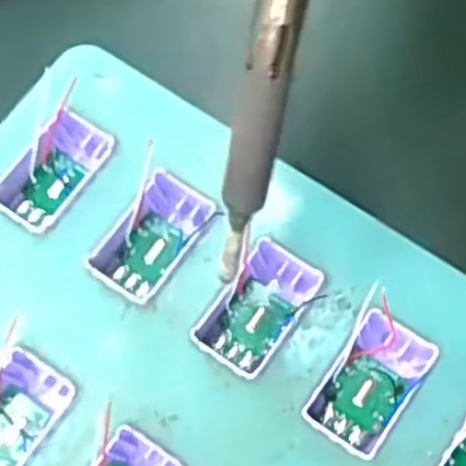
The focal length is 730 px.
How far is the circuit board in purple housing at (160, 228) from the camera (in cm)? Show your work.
Endpoints: (191, 186), (111, 289)
Actual size ~ 3.3 cm
Size in pixels = sqrt((191 - 111)**2 + (289 - 186)**2) = 130 px
Distance from the camera = focal length * actual size / size in pixels = 730 * 3.3 / 130 = 18.5 cm
